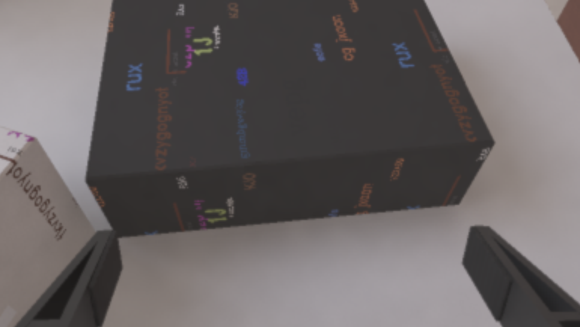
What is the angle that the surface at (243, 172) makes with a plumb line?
About 2 degrees.

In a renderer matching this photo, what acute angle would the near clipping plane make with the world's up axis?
About 55 degrees.

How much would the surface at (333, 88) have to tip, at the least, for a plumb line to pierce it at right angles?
About 0 degrees.

